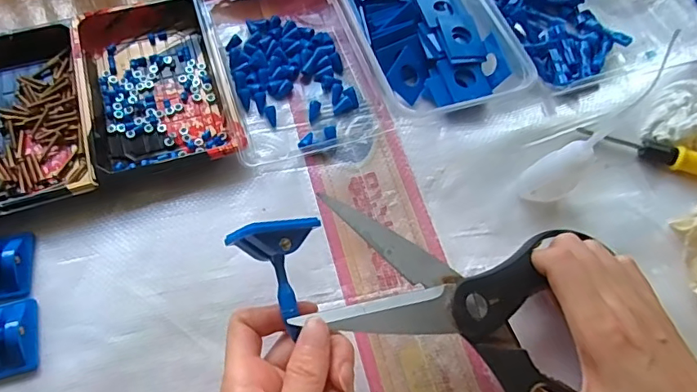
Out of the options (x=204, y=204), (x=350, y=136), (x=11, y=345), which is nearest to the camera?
(x=11, y=345)

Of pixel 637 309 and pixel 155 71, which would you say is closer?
pixel 637 309

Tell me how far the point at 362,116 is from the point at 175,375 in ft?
0.748

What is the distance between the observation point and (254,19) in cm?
43.4

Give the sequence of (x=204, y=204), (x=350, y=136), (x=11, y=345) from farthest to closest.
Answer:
(x=350, y=136) → (x=204, y=204) → (x=11, y=345)

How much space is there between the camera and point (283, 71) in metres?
0.395

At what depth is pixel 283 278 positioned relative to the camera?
0.875ft

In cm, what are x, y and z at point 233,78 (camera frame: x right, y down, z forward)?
(-9.4, -9.6, 39.1)

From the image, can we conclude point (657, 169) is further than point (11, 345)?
Yes

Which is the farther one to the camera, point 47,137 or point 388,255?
point 47,137

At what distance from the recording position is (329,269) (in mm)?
344

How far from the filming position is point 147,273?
32.5cm

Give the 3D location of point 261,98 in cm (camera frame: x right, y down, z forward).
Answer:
(-7.1, -7.8, 38.8)

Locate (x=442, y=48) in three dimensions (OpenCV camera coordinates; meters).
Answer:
(0.074, -0.119, 0.405)

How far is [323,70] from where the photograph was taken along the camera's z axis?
1.308 ft

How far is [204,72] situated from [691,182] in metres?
0.375

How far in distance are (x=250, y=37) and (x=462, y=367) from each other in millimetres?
296

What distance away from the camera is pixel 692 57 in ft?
1.480

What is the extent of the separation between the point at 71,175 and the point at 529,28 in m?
0.390

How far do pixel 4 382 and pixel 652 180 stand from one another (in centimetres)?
46.2

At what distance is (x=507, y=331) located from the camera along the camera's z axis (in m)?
0.306

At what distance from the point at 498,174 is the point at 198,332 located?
242 mm

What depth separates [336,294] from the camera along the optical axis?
0.337m
